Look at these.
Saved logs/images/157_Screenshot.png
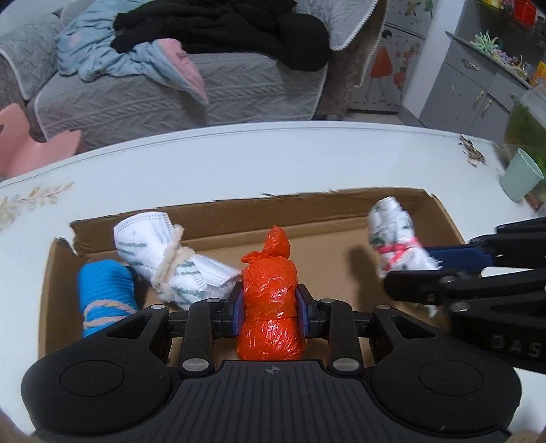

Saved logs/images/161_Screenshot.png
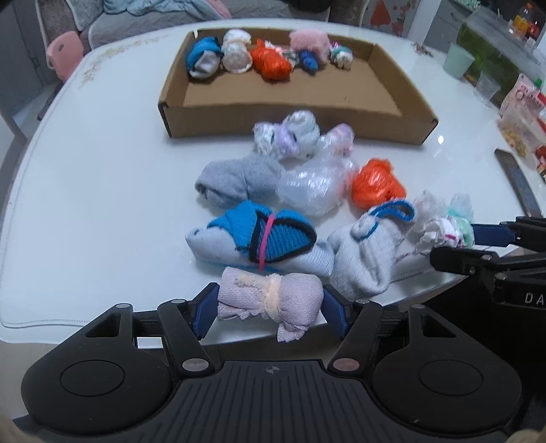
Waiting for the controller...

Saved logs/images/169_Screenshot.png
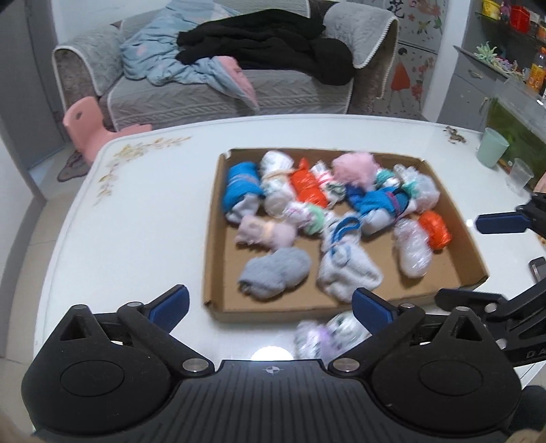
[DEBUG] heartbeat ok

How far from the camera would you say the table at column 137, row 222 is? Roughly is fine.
I'd say 13 inches.
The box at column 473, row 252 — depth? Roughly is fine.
It's about 9 inches away.
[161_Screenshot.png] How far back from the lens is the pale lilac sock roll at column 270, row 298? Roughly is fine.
Looks like 5 inches.
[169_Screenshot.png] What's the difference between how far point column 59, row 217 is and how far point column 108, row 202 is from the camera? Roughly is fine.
Roughly 24 inches.
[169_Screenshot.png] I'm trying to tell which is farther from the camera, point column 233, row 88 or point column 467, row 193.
It's point column 233, row 88.
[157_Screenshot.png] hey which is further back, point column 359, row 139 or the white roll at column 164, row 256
Point column 359, row 139 is further away.
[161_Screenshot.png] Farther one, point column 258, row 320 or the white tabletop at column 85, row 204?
The more distant is the white tabletop at column 85, row 204.
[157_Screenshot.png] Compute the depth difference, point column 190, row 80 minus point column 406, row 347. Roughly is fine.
Looks like 24 inches.
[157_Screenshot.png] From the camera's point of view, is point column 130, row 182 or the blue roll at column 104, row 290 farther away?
Point column 130, row 182 lies farther out.
